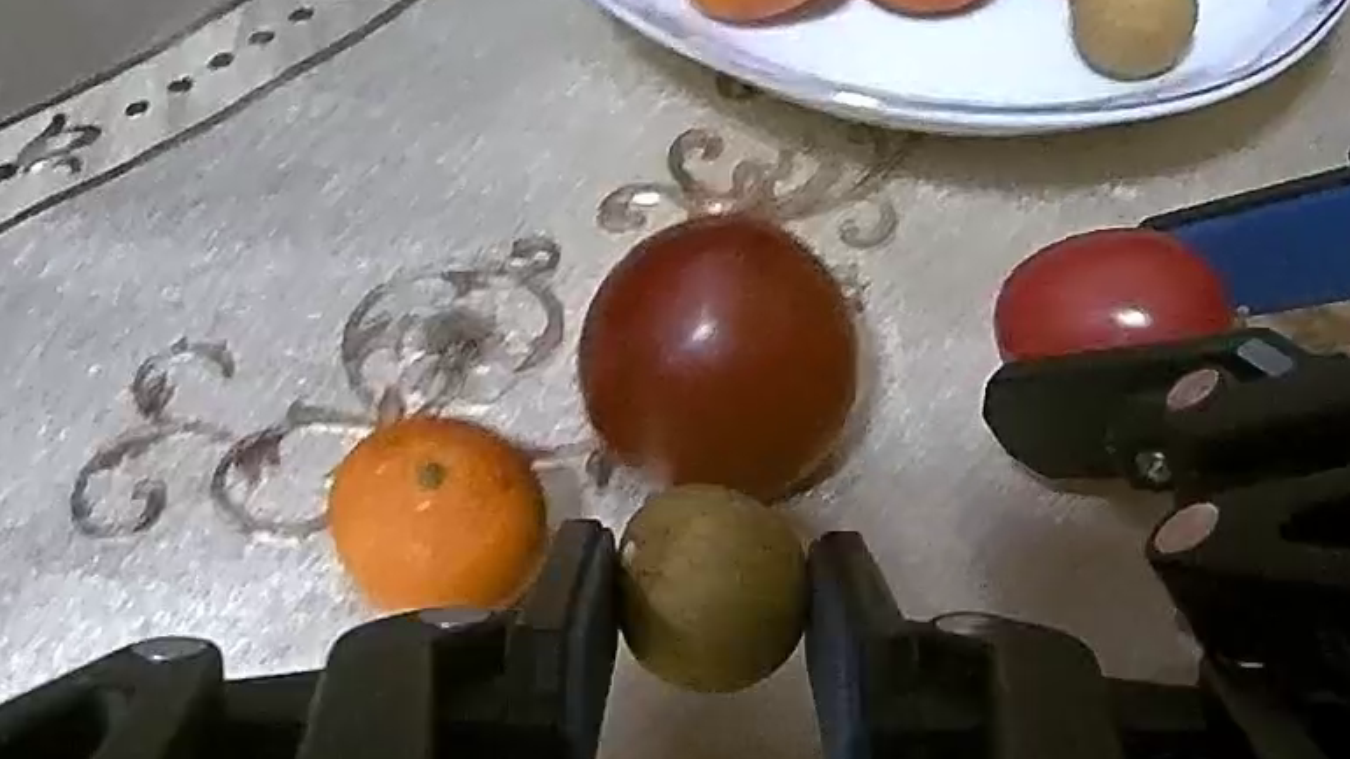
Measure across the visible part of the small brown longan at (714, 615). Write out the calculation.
Real span ≈ 2.3 cm
Edge pixels: (714, 489), (714, 695)
Apparent span = 695 - 489 = 206 px
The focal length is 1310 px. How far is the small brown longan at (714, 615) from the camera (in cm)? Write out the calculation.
Distance from the camera = focal length × real span / apparent span = 1310 × 2.3 / 206 = 14.6 cm
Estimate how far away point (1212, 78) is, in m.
0.219
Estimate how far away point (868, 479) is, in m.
0.203
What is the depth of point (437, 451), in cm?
17.8
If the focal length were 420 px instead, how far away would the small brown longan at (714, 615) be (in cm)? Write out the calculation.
Distance from the camera = focal length × real span / apparent span = 420 × 2.3 / 206 = 4.7 cm
